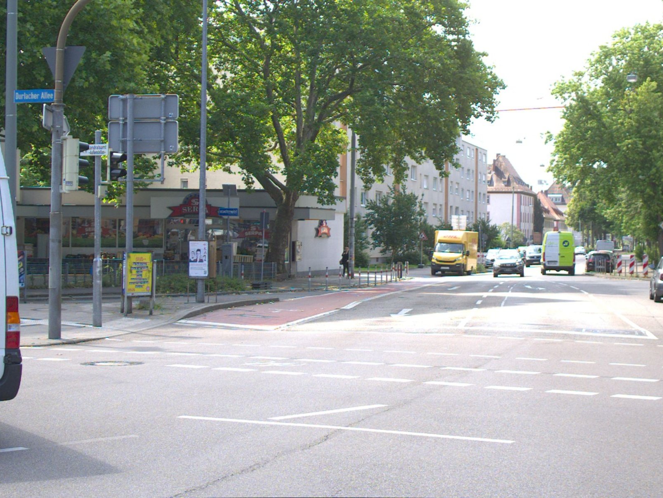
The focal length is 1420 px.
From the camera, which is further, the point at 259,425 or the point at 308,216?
the point at 308,216

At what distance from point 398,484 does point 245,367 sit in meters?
8.22

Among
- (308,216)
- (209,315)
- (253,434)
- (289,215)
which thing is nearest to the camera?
(253,434)

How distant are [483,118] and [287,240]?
1101cm

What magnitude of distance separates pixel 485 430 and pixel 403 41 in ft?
153

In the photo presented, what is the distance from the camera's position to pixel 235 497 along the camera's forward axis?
27.5 ft

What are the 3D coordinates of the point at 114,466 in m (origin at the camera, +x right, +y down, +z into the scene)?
(-1.44, 1.43, 9.43)

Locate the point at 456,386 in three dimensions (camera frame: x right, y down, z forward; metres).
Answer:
(1.32, 1.43, 14.95)

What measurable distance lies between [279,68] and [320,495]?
56.3 m

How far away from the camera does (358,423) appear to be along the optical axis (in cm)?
1163

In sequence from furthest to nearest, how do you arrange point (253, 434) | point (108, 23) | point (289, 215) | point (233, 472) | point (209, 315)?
point (289, 215) > point (108, 23) > point (209, 315) > point (253, 434) > point (233, 472)

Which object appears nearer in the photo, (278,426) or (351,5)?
(278,426)

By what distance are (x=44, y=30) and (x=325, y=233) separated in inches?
1577

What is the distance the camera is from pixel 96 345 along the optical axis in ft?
69.6

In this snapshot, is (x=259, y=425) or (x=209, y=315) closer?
(x=259, y=425)

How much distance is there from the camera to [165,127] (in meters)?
28.8

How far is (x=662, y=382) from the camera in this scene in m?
15.9

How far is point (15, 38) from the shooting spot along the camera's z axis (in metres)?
36.2

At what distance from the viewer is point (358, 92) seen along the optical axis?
66581 millimetres

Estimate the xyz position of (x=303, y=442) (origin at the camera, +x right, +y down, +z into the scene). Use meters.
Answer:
(-0.20, 1.43, 10.58)

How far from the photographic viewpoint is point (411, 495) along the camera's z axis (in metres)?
8.49

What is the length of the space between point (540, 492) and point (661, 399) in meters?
5.78

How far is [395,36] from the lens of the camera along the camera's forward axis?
5659 centimetres
